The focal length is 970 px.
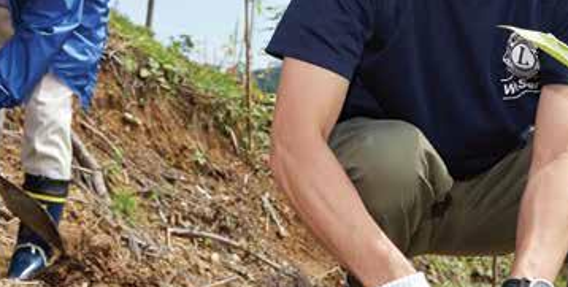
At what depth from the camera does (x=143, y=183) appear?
4695mm

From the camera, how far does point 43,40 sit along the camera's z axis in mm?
3001

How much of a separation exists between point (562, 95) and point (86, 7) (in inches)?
76.3

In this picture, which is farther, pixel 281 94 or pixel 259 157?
pixel 259 157

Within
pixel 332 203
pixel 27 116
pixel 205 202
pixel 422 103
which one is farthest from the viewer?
pixel 205 202

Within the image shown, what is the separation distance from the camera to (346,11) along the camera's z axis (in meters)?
1.75

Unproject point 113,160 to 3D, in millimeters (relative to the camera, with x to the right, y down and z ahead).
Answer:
(-833, 85, 4751)

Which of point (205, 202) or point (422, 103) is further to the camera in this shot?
point (205, 202)

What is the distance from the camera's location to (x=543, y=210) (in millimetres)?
1684

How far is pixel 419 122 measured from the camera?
2.00m

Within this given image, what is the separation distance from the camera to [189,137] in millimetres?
5391

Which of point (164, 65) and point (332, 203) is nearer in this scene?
point (332, 203)

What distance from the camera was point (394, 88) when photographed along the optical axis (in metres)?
1.96

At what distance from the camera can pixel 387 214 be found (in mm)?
1864

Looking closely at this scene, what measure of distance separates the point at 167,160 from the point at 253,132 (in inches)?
26.7

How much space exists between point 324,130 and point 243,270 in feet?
8.33

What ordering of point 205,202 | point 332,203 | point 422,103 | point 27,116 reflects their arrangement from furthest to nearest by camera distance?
point 205,202 > point 27,116 > point 422,103 > point 332,203

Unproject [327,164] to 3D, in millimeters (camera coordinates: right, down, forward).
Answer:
(75, 35, 1659)

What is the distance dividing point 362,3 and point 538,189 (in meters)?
0.46

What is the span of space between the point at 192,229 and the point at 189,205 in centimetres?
22

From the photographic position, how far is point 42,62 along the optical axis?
3.03 m

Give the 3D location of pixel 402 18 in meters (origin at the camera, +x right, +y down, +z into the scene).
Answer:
(0.23, -0.24, 1.88)

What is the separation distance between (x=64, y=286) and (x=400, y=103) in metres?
1.74
